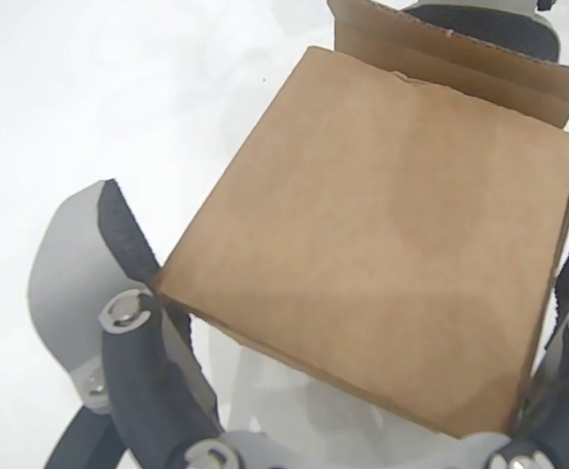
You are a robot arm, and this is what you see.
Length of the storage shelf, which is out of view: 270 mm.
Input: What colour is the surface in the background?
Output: The surface in the background is white.
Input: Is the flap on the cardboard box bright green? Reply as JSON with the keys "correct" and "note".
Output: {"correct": false, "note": "The flap is brown, not bright green."}
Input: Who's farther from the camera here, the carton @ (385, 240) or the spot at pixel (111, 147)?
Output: the spot at pixel (111, 147)
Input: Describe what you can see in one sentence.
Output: A brown cardboard box with a raised flap sits between grey and black gripper fingers, with a plain white surface behind it.
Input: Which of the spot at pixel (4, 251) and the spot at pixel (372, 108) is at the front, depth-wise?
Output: the spot at pixel (372, 108)
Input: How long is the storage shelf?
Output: 270 mm
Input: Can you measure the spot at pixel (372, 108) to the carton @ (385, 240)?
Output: approx. 37 mm
